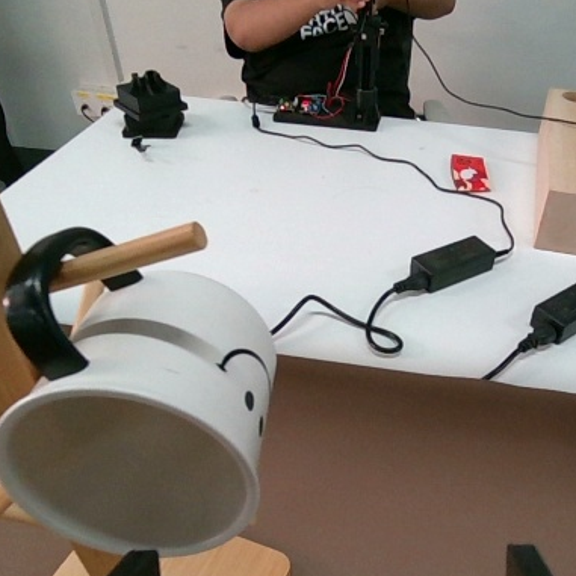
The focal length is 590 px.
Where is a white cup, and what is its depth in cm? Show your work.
Location: (132, 452)
Edge pixels: (69, 538), (255, 311)
Span in the image = √((255 - 69)² + (538 - 311)²) = 293 px
True span ≈ 11.9 cm
Depth = focal length × true span / span in the image = 590 × 11.9 / 293 = 24.0 cm
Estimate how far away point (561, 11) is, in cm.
176.7
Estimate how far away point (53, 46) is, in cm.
204.4
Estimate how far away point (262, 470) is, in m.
0.516
